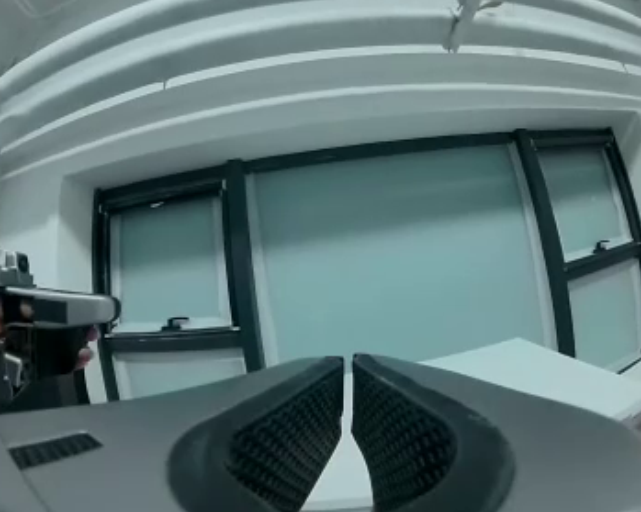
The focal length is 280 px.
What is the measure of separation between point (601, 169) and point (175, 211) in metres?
2.903

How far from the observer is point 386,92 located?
3.779 feet

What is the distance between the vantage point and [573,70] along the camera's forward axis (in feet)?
3.315

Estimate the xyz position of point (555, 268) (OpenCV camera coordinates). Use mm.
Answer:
(1338, 113, 1277)

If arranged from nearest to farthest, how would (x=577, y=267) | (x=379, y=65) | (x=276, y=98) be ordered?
(x=379, y=65)
(x=276, y=98)
(x=577, y=267)

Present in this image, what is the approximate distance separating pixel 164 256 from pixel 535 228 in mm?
2186

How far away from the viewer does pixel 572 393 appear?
0.491m

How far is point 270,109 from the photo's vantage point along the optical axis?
1178mm

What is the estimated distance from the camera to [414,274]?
4.680 ft

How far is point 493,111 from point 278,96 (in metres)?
1.096

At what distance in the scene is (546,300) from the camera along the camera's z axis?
1336mm

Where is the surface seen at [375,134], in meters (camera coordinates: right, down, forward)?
(0.282, -0.632, 1.338)

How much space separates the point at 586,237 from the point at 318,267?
5.775 ft

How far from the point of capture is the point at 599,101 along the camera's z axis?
1.060m

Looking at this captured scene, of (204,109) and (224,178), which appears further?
(224,178)

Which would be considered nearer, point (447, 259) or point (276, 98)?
point (276, 98)

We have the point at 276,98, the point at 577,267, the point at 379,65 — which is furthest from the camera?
the point at 577,267

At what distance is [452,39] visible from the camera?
86.8cm

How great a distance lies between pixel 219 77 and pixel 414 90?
0.926m

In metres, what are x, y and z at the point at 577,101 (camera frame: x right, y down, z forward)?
(1.511, -0.879, 1.072)

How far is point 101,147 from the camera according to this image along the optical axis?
123.1 centimetres

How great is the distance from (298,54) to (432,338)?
155.0 cm
